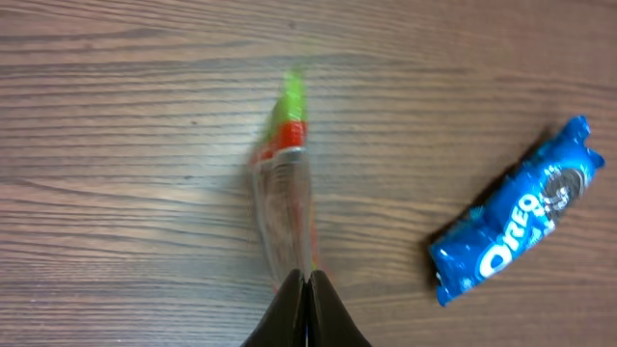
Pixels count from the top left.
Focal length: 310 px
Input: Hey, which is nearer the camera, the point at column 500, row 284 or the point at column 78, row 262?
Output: Comparing how far the point at column 500, row 284 and the point at column 78, row 262 are from the camera, the nearer is the point at column 78, row 262.
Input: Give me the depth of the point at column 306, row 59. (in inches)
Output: From the lens, the point at column 306, row 59 is about 10.1 inches away.
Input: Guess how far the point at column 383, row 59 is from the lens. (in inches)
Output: From the look of it, the point at column 383, row 59 is 10.5 inches from the camera.
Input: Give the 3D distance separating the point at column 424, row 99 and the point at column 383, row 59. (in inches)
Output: The distance from the point at column 424, row 99 to the point at column 383, row 59 is 2.0 inches.
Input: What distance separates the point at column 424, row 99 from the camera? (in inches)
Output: The camera is separated from the point at column 424, row 99 by 10.7 inches.
